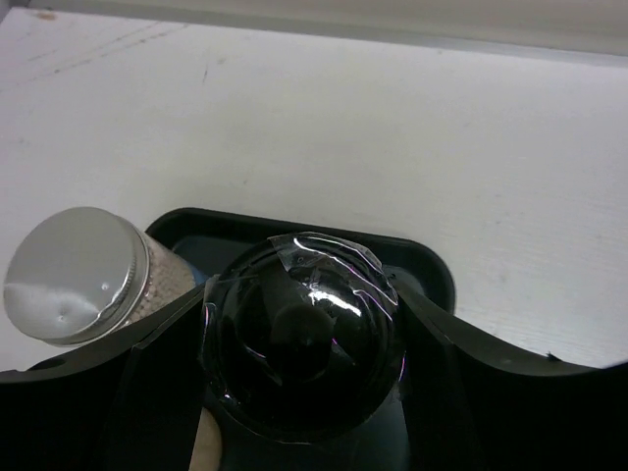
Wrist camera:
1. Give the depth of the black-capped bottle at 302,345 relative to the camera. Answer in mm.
Estimated at 101 mm.
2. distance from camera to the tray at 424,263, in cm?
Estimated at 27.3 cm.
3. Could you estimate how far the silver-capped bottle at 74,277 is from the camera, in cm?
Approximately 15.5 cm.
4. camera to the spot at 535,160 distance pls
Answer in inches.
It's 12.1 in away.
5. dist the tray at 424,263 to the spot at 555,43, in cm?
It comes to 24.8 cm.
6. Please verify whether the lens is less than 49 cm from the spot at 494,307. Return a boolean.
True
